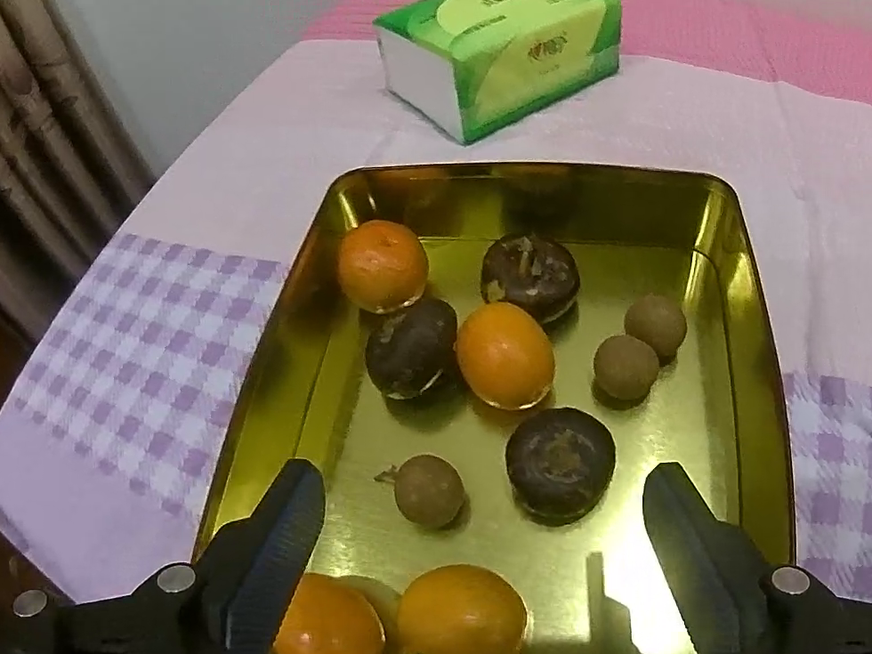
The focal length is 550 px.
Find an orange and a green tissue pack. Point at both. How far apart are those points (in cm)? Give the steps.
Orange: pixel (505, 352), depth ≈ 19.6 cm
Green tissue pack: pixel (490, 52), depth ≈ 27.7 cm
Gap in the image plane ≈ 16.0 cm
Depth gap = 27.7 - 19.6 = 8.1 cm
Total distance = √(gap in the image plane² + depth gap²) = √(16.0² + 8.1²) = 17.9 cm
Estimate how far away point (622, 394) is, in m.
0.201
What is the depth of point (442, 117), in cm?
31.7
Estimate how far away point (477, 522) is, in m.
0.190
